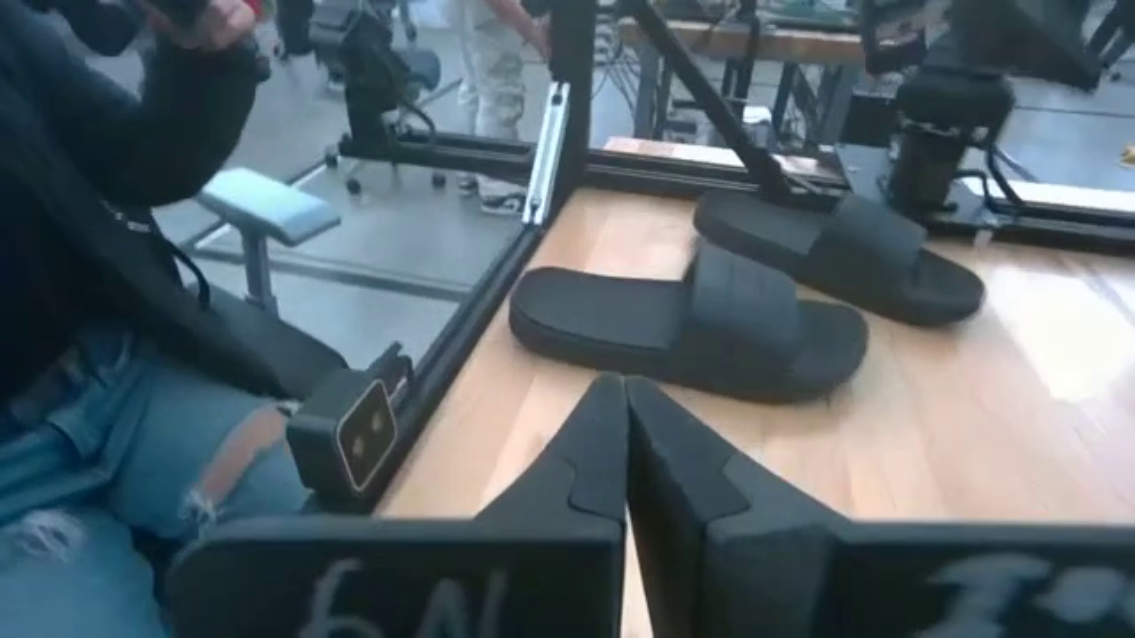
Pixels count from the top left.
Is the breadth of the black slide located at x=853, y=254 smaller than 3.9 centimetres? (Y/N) N
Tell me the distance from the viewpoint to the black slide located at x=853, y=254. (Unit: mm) 440 millimetres
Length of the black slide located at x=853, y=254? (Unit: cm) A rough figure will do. 24 centimetres
